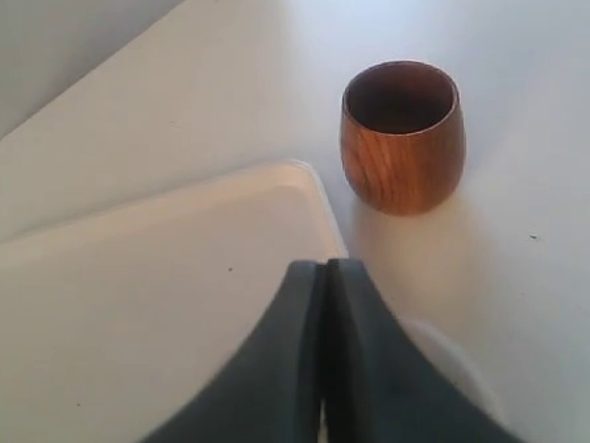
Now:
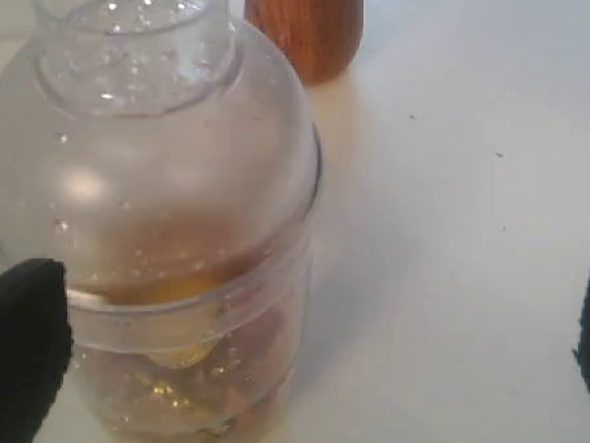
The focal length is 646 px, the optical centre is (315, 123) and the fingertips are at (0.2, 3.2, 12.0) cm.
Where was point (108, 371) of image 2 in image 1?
out of view
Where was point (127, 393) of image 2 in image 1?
out of view
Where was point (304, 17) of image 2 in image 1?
[407, 158]
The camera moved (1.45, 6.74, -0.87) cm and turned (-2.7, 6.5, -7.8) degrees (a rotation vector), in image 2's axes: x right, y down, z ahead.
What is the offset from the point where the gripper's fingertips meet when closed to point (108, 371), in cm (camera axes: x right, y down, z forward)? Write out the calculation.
In image 1: out of view, so can't triangulate
Depth by eye ≈ 23.3 cm
Right of the camera ≈ -7.4 cm
Down from the camera ≈ 8.8 cm
Offset = (right, down, depth) - fingertips = (-7.4, 8.8, 23.3) - (0.2, 3.2, 12.0) = (-7.6, 5.6, 11.3) cm
Would the fingertips close on that exact spot? no
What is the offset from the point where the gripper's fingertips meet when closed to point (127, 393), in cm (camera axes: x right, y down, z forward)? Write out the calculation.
In image 1: out of view, so can't triangulate
Depth by eye ≈ 23.7 cm
Right of the camera = (x - centre x) * depth / focal length = (127 - 315) * 23.7 / 646 = -6.9 cm
Down from the camera = (y - centre y) * depth / focal length = (393 - 123) * 23.7 / 646 = 9.9 cm
Offset = (right, down, depth) - fingertips = (-6.9, 9.9, 23.7) - (0.2, 3.2, 12.0) = (-7.1, 6.7, 11.7) cm
Would the fingertips close on that exact spot? no
